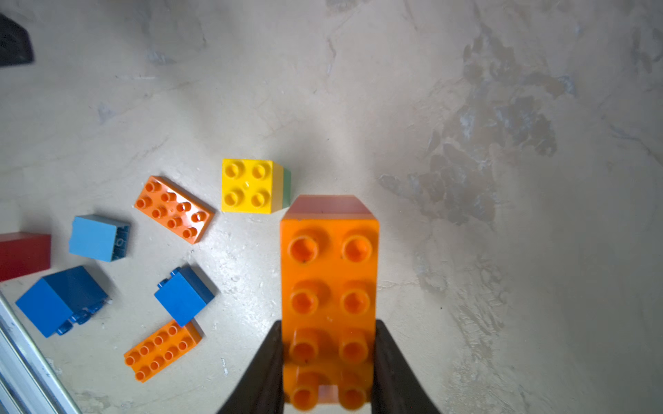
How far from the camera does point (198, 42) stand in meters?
0.219

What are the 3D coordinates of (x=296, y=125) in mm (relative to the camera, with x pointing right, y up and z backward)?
(-30, 71, -224)

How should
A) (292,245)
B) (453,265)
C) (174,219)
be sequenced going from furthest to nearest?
(453,265) > (174,219) > (292,245)

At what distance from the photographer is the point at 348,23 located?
22.1 cm

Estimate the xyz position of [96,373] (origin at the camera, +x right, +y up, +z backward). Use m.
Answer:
(-0.229, -0.156, -0.230)

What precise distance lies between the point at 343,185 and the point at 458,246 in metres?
0.128

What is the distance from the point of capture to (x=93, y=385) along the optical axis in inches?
9.08

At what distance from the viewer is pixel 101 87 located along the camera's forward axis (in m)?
0.219

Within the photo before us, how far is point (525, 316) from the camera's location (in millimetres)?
235

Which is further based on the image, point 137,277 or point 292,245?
point 137,277

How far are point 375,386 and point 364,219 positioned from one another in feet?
0.181

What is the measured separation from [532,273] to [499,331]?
63 mm

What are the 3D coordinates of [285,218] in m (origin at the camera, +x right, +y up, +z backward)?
(-0.015, -0.005, -0.084)

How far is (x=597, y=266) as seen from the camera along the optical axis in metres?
0.235

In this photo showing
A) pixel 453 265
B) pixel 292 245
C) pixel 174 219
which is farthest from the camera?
pixel 453 265

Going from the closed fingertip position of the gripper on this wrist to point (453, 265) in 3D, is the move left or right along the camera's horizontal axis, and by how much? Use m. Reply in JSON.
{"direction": "right", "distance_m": 0.125}

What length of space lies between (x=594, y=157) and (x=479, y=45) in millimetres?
154

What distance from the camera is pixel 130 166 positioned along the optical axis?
0.223 metres

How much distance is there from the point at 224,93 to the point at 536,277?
0.350 metres

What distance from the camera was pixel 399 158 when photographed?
22.6cm

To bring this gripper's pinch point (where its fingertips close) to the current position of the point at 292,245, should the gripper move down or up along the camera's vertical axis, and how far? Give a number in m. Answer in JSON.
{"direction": "up", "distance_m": 0.037}

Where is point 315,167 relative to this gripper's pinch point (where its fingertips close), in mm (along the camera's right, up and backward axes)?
(-12, 85, -130)

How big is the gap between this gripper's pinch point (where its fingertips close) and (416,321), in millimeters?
174

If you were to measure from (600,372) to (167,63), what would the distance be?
518 millimetres

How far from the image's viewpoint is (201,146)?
223 mm

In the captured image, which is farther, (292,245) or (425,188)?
(425,188)
